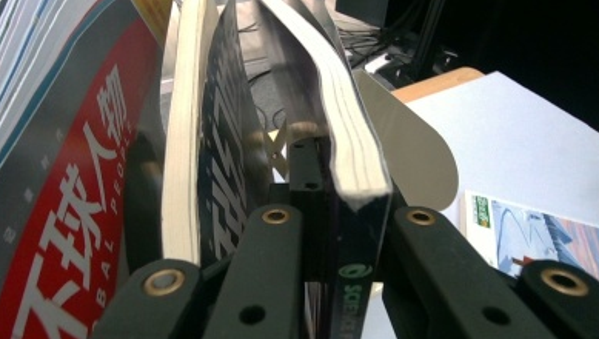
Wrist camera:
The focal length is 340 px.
Could you estimate how far the surface at column 553, row 60 is from the camera?
(A) 28.9 cm
(B) 123.5 cm
(C) 59.8 cm
(D) 255.4 cm
(B) 123.5 cm
What distance separates the surface at column 496, row 208 from the surface at column 127, row 33?
(A) 26.9 cm
(B) 41.3 cm
(B) 41.3 cm
How do the surface at column 496, row 208 and the surface at column 139, row 71 compare, which is closer to the camera?
(A) the surface at column 496, row 208
(B) the surface at column 139, row 71
(B) the surface at column 139, row 71
What's the 3D distance the surface at column 493, row 119 to the surface at column 562, row 204?
(A) 26.4 cm
(B) 17.4 cm
(B) 17.4 cm
For the surface at column 127, row 33 and the surface at column 562, row 204, which is farther from the camera?
(A) the surface at column 562, row 204
(B) the surface at column 127, row 33
(A) the surface at column 562, row 204
